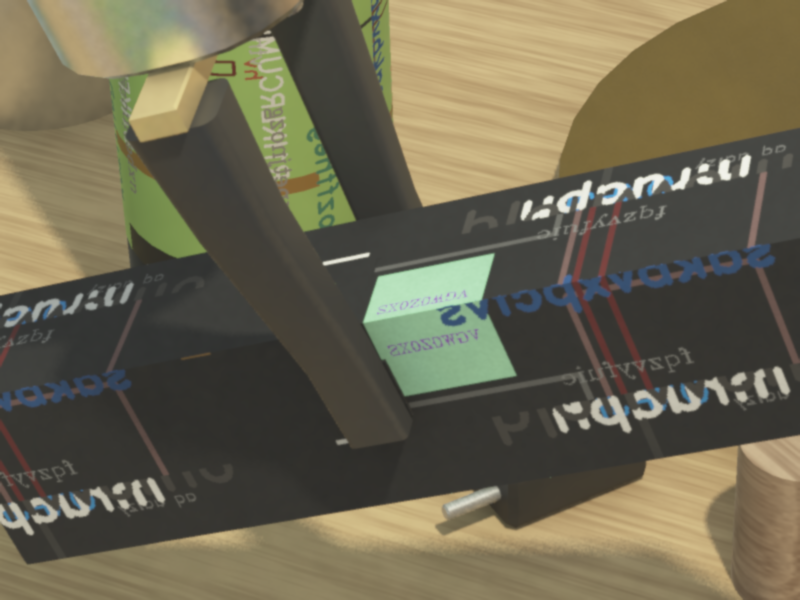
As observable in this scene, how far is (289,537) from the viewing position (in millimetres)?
767

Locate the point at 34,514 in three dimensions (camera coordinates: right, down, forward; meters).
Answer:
(-0.080, 0.047, 0.639)

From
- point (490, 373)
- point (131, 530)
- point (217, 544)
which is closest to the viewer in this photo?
point (490, 373)

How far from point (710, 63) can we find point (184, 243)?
0.211 metres

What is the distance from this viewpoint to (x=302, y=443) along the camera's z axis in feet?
1.999

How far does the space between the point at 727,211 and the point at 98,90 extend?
0.388 m

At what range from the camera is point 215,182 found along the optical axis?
53.8 cm

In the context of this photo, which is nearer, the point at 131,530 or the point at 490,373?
the point at 490,373

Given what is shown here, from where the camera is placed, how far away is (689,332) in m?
0.570

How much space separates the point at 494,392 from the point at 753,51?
0.352 metres

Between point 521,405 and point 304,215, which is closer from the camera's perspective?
point 521,405

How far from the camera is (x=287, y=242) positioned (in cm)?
55.1

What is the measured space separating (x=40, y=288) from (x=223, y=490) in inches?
2.57

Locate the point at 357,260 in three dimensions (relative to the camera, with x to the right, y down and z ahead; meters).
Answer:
(-0.009, -0.008, 0.605)

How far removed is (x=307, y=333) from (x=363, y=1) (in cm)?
19.4

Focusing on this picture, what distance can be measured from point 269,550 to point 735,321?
9.03 inches

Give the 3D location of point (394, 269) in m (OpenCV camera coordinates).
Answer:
(-0.001, -0.006, 0.597)

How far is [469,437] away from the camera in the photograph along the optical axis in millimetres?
599

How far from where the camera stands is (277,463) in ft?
2.016

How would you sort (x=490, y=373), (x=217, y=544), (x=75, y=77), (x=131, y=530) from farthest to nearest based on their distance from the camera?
(x=75, y=77) → (x=217, y=544) → (x=131, y=530) → (x=490, y=373)

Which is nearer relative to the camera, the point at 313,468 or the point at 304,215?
the point at 313,468

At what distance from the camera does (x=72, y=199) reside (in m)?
0.889

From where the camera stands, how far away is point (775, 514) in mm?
717
